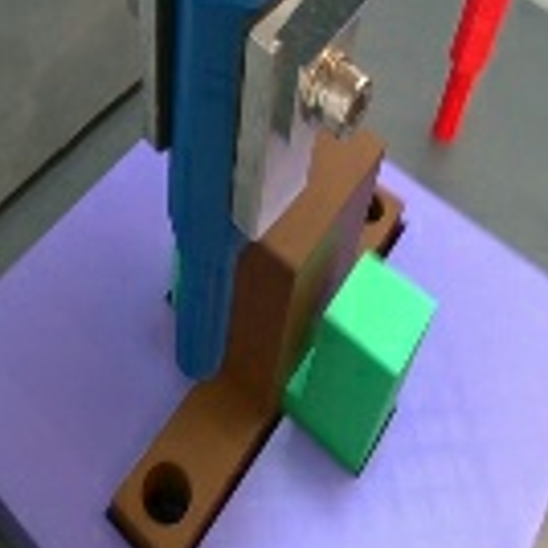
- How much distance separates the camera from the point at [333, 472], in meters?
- approximately 0.263 m
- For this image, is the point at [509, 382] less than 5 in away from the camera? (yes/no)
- no
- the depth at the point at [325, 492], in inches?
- approximately 10.2 in
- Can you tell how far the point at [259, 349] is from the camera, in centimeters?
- approximately 24.1 cm
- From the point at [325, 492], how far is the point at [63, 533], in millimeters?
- approximately 103 mm
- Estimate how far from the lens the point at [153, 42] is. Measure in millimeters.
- approximately 131 mm
